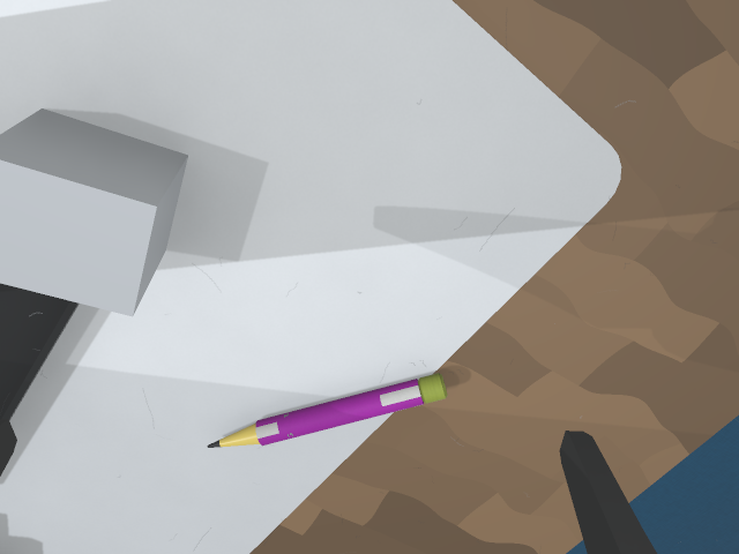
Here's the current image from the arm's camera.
What is the depth value of the block at (84, 210) (cm)?
14.0cm
Please report the distance between the lens and the pen at (338, 412). In cm, please.
21.5cm
Distance, the pen at (338, 412) to the block at (84, 210) (cm)?
11.3cm
